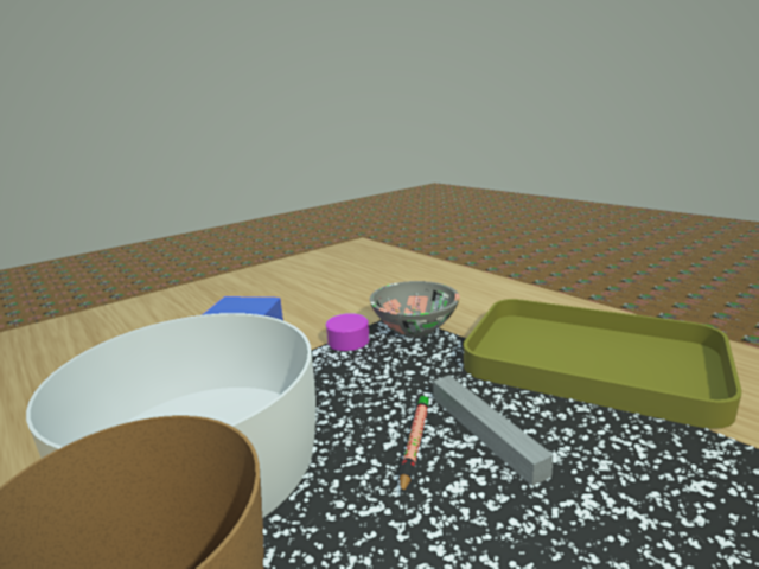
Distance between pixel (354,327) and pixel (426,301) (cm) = 9.8
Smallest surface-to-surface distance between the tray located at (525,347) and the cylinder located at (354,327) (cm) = 9.5
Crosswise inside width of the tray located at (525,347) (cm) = 12.4
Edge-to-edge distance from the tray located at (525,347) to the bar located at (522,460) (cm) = 3.1
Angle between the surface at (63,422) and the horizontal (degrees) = 87
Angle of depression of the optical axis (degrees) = 21
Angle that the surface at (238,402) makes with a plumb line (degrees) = 90
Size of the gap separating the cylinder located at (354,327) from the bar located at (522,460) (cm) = 10.5
